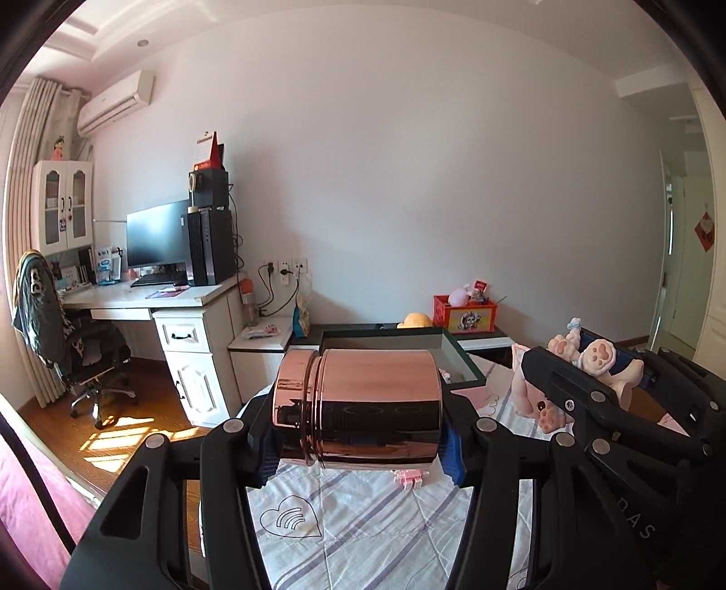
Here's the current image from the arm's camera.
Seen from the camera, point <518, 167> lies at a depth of 56 in.
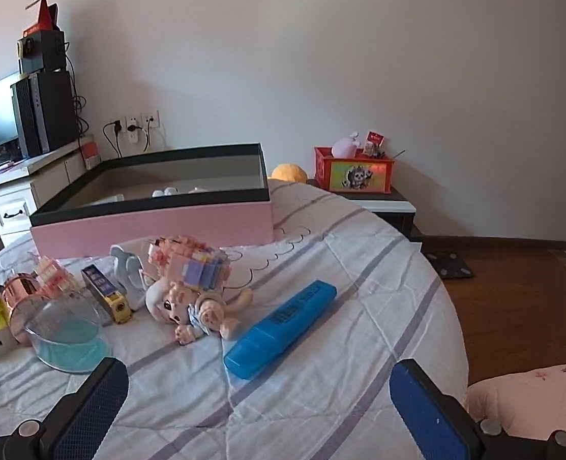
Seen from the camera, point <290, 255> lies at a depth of 12 in.
